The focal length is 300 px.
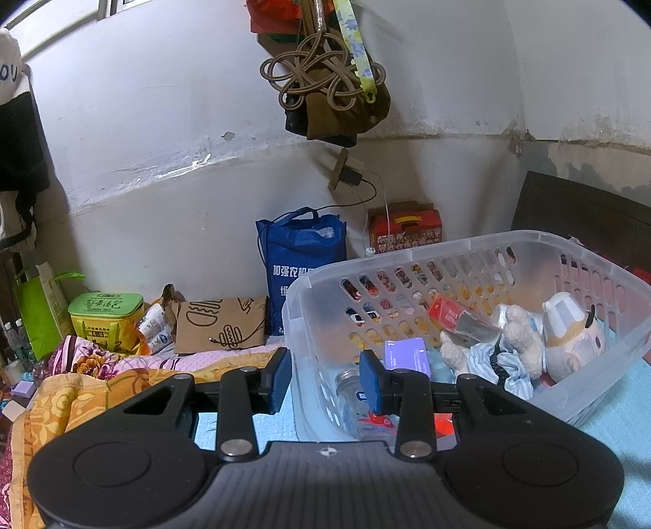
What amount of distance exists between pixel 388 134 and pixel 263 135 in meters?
0.406

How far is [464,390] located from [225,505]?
2.93 inches

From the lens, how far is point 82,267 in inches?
32.37

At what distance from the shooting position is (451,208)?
1.047 metres

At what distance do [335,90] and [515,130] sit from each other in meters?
0.873

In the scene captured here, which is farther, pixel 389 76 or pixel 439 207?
pixel 439 207

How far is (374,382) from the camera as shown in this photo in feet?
0.342

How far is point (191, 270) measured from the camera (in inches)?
36.73

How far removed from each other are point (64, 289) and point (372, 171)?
3.864ft

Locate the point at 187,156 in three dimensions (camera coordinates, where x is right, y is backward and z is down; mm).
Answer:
(-417, -790, -404)

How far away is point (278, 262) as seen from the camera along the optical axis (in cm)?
86.4

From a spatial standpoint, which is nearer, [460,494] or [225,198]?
[460,494]

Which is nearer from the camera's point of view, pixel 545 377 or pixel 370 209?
pixel 545 377

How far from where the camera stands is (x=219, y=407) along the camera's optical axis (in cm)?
7.9

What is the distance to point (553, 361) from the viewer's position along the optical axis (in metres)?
0.182

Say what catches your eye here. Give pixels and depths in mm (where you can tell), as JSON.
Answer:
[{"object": "blue shopping bag", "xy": [301, 248], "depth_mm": 843}, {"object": "wall", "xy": [434, 81], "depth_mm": 833}, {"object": "purple box", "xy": [407, 356], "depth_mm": 246}, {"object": "plush toy", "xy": [570, 333], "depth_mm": 174}, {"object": "clear plastic basket", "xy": [455, 252]}, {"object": "glass jar", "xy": [349, 386]}]

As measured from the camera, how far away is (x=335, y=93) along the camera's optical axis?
599 mm

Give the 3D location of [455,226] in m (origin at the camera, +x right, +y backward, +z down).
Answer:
(0.508, -1.083, -0.243)
